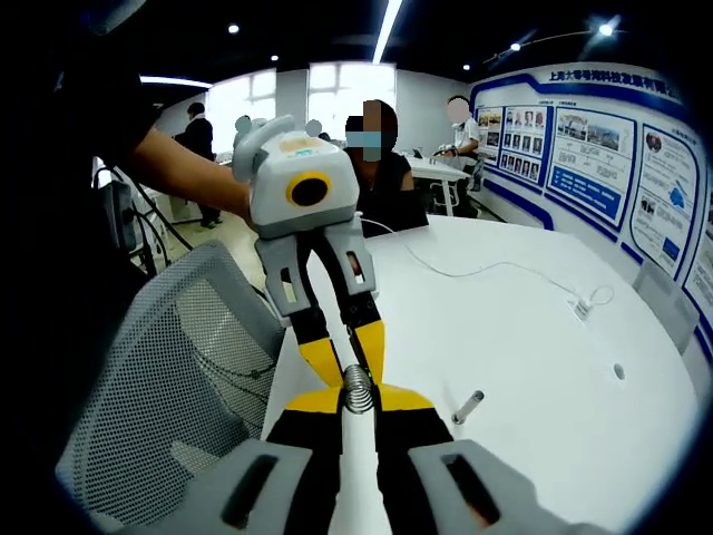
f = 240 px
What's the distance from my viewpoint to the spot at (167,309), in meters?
0.182 metres

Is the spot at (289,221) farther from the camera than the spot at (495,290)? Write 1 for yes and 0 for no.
0

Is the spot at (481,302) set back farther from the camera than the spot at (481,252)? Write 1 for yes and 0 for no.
0

